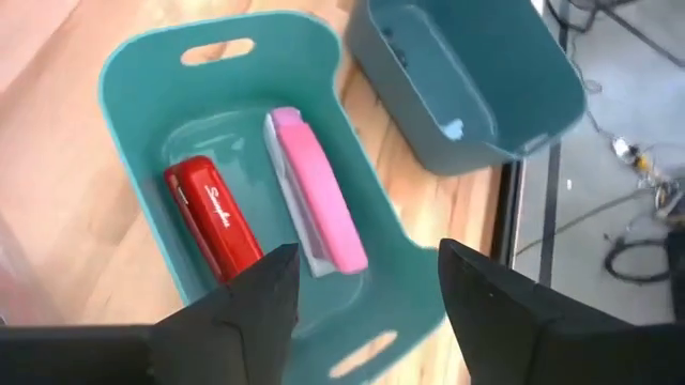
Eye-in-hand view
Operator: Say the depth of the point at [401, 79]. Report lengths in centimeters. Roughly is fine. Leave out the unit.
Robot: 37
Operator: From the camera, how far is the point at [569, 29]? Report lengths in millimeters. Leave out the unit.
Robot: 2166
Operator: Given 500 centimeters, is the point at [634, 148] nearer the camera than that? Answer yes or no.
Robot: Yes
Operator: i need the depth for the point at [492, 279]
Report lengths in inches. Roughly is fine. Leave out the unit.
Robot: 3
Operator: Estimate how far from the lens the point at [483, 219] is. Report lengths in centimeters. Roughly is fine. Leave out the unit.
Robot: 45
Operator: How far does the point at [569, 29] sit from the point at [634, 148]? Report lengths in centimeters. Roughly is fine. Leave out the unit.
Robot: 83
